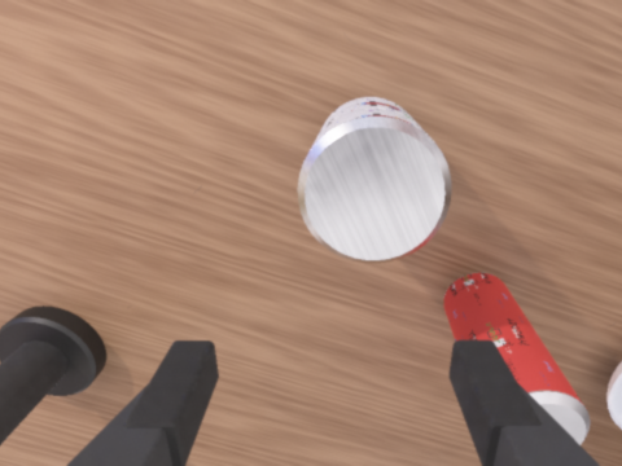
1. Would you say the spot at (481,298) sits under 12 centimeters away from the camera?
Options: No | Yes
No
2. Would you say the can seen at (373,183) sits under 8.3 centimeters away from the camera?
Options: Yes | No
No
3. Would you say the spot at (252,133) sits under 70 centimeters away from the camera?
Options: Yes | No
Yes
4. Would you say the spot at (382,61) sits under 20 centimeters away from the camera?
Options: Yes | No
No
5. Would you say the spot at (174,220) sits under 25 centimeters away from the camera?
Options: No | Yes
No
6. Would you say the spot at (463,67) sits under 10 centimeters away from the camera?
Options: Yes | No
No
